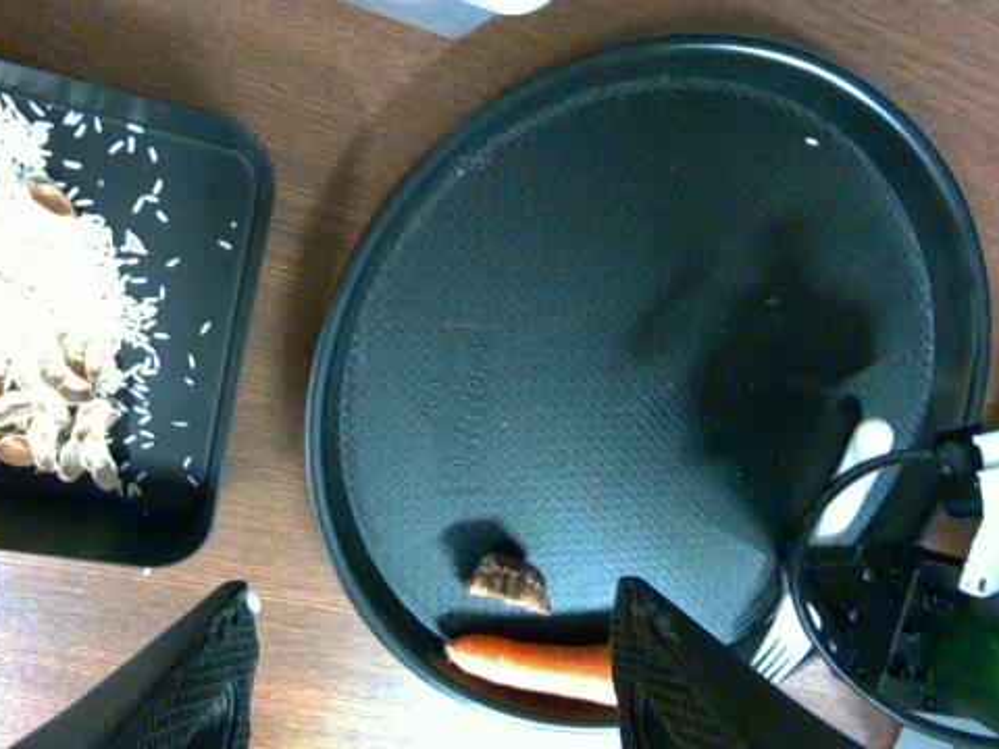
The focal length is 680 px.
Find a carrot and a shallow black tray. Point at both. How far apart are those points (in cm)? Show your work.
Carrot: pixel (550, 668), depth ≈ 35.9 cm
Shallow black tray: pixel (667, 281), depth ≈ 33.4 cm
Offset in the image plane ≈ 21.0 cm
Depth offset = 35.9 - 33.4 = 2.5 cm
Total distance = √(offset in the image plane² + depth offset²) = √(21.0² + 2.5²) = 21.1 cm
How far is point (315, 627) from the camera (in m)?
0.351
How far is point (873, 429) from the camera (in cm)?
37.4
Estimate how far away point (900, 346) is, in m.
0.369
